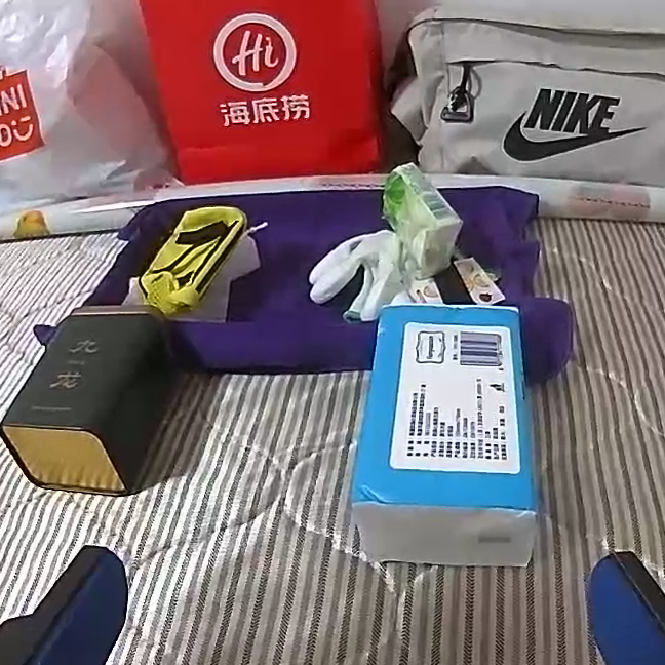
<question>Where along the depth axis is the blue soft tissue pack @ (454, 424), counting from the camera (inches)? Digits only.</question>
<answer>12.8</answer>
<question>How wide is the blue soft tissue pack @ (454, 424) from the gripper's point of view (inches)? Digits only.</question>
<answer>3.6</answer>
